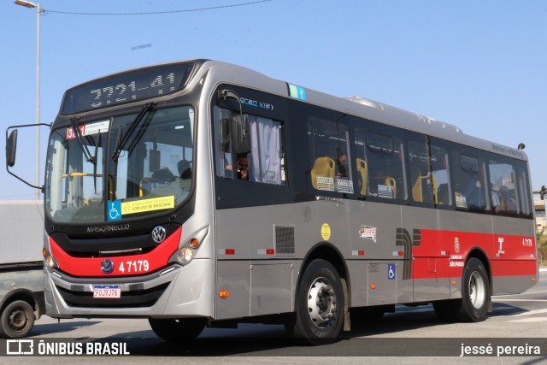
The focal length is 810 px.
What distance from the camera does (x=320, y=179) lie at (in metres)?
11.0

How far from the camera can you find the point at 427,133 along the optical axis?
14312 mm

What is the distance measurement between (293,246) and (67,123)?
3.29 m

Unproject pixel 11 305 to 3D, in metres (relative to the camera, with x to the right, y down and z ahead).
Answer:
(-4.44, 2.08, 13.70)

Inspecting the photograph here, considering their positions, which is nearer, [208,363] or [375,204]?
[208,363]

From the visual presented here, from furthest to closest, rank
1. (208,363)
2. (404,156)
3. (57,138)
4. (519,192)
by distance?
(519,192) → (404,156) → (57,138) → (208,363)

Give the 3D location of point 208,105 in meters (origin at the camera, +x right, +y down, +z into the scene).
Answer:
(-0.74, -0.89, 9.32)

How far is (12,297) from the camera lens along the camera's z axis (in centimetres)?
1381

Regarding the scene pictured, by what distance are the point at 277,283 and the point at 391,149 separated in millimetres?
4018

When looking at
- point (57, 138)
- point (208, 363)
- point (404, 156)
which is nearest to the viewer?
point (208, 363)

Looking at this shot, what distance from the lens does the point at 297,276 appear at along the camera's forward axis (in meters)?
10.3

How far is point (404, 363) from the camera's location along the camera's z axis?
28.8ft

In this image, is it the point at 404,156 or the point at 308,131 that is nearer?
the point at 308,131

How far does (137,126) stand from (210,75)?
41.6 inches

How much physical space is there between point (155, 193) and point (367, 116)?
4.53 meters

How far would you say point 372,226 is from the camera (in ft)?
39.4

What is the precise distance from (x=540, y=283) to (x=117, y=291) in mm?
24493

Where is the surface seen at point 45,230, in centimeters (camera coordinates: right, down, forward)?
(-288, 60, 1021)

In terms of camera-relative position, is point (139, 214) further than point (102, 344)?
No

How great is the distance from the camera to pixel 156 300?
898 centimetres

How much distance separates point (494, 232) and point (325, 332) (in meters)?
6.45

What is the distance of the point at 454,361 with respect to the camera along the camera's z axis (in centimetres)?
905

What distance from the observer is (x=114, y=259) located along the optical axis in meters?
9.28
